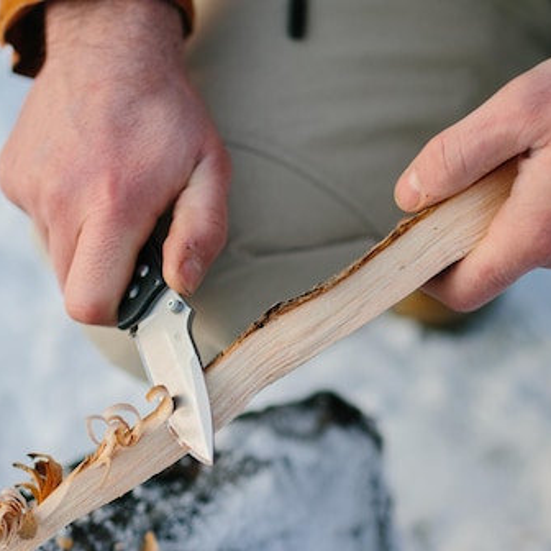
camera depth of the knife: 24 inches
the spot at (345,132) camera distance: 29 inches
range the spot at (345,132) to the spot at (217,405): 9 inches
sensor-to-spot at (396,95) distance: 29 inches
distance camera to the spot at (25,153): 27 inches
